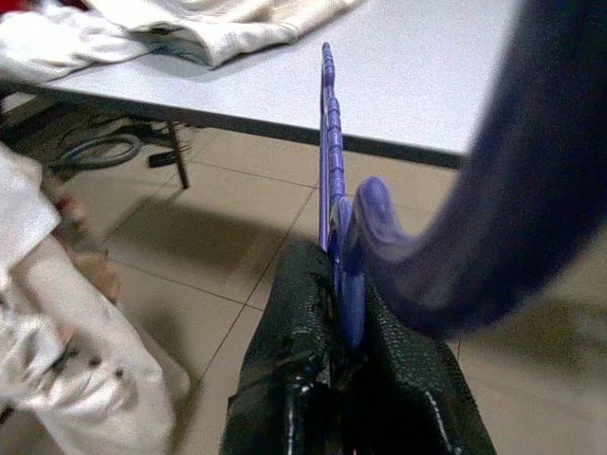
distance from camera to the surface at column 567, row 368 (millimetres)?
827 millimetres

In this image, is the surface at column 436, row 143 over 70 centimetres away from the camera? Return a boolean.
false

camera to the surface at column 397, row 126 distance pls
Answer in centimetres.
36.0 centimetres

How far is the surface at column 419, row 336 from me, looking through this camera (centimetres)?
6.3 centimetres

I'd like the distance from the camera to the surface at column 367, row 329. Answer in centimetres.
6.5 centimetres

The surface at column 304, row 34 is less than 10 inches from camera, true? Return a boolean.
false

